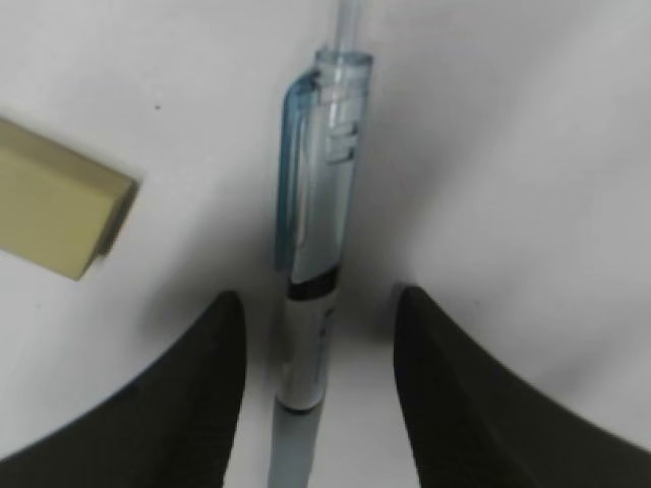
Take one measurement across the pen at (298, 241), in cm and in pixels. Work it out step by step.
Actual size ~ 1.3 cm
Opposite edges: (275, 238), (341, 247)
Size in the image = sqrt((341 - 275)**2 + (247 - 238)**2) = 67 px
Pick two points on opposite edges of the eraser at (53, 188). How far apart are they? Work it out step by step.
Actual size ~ 2.2 cm
Opposite edges: (22, 258), (71, 149)
Size in the image = sqrt((71 - 22)**2 + (258 - 149)**2) = 120 px
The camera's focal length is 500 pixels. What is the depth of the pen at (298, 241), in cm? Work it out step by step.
Depth = focal length * actual size / size in the image = 500 * 1.3 / 67 = 9.7 cm
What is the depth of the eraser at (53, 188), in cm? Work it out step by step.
Depth = focal length * actual size / size in the image = 500 * 2.2 / 120 = 9.2 cm
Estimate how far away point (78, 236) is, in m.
0.092
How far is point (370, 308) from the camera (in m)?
0.115
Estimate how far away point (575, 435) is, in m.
0.065
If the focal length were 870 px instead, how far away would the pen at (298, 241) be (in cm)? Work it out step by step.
Depth = focal length * actual size / size in the image = 870 * 1.3 / 67 = 16.9 cm
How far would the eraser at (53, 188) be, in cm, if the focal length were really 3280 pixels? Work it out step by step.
Depth = focal length * actual size / size in the image = 3280 * 2.2 / 120 = 60.1 cm
